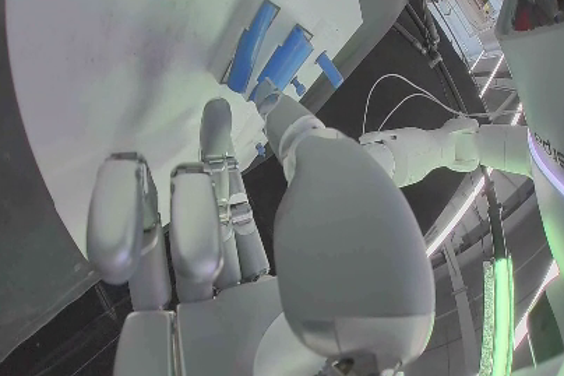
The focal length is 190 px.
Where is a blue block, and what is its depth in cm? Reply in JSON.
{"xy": [253, 44], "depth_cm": 10.7}
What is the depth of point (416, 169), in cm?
36.3
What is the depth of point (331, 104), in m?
0.715
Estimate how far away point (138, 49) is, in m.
0.070
